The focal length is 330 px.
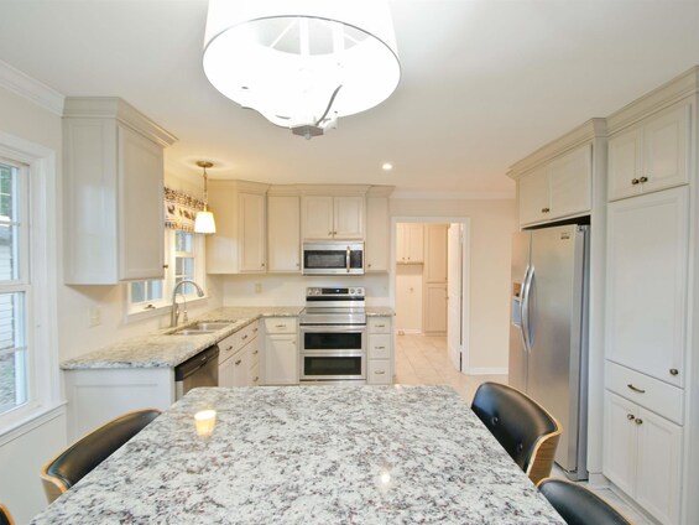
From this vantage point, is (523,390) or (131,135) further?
(523,390)

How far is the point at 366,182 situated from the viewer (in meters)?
3.76

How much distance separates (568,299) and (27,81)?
3.22 meters

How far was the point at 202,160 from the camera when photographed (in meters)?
2.98

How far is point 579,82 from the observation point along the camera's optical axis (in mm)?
1576

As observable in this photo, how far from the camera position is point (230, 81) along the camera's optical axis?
96cm

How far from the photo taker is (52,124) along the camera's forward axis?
1.89m

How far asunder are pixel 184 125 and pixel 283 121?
151 cm

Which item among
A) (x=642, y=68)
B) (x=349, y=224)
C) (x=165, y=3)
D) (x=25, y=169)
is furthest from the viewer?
(x=349, y=224)

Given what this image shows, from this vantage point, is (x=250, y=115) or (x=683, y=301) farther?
(x=250, y=115)

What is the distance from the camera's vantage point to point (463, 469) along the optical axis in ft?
2.93

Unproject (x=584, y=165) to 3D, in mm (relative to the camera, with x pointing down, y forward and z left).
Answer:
(-633, 2095, -1536)

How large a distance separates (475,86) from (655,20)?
2.21ft

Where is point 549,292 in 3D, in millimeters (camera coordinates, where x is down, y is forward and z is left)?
(215, 2300, -1430)

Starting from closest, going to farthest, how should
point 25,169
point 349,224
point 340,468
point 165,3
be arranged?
1. point 340,468
2. point 165,3
3. point 25,169
4. point 349,224

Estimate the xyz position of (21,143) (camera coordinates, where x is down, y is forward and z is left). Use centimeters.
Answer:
(-58, 172, 159)

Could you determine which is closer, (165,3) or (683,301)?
(165,3)

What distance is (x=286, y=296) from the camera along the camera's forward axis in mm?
4282

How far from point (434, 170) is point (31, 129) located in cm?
282

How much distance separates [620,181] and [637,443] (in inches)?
58.9

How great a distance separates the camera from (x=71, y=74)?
167cm

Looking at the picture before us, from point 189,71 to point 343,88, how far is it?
996mm

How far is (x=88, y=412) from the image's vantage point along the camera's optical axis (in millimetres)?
1983
